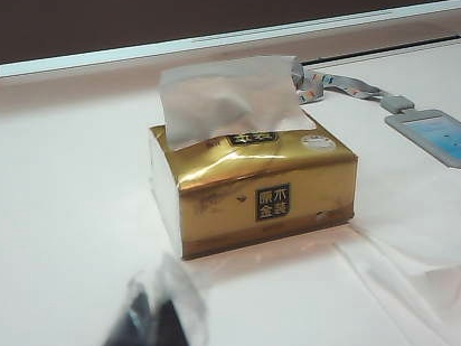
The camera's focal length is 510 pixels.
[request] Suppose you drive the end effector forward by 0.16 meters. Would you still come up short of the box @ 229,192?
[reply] yes
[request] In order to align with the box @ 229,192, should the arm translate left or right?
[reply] The answer is right.
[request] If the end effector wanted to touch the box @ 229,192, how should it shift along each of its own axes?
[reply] It's 0.027 meters to the right, 0.132 meters down and 0.206 meters forward in the gripper's frame.
